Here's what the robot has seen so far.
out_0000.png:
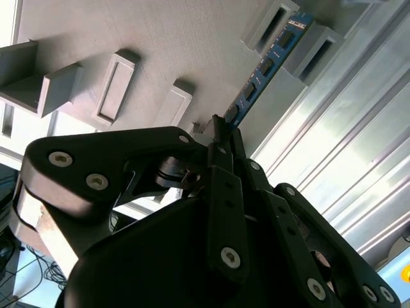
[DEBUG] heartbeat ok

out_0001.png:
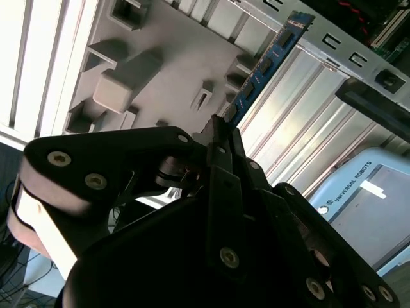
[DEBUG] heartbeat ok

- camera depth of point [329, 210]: 403 millimeters.
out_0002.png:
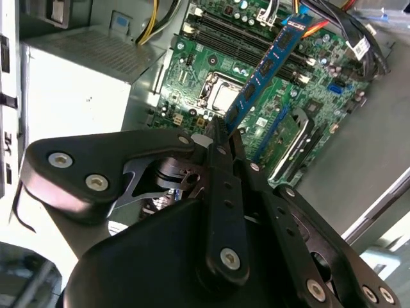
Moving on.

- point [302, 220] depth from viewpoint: 109 millimeters.
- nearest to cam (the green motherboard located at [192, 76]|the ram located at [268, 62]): The ram.
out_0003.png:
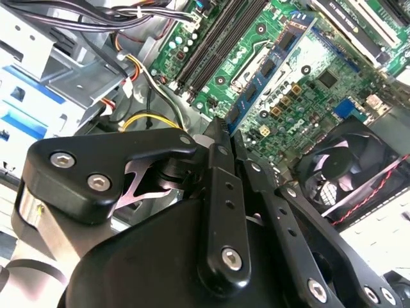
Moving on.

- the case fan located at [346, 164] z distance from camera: 252 millimeters.
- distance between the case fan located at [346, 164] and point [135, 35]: 283 millimeters.
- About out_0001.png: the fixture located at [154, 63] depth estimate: 312 millimeters.
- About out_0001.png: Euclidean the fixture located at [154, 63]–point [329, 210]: 344 millimeters.
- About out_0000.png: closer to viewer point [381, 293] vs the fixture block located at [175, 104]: Point [381, 293].
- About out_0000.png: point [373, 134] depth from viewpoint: 218 millimeters.
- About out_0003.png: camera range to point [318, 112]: 337 millimeters.
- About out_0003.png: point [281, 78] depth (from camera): 311 millimeters.
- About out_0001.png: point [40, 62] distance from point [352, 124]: 446 millimeters.
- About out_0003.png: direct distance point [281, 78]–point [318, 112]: 72 millimeters.
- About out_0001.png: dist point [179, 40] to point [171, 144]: 247 millimeters.
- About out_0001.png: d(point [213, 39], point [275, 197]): 262 millimeters.
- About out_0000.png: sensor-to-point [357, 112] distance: 208 millimeters.
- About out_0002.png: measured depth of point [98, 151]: 85 millimeters.
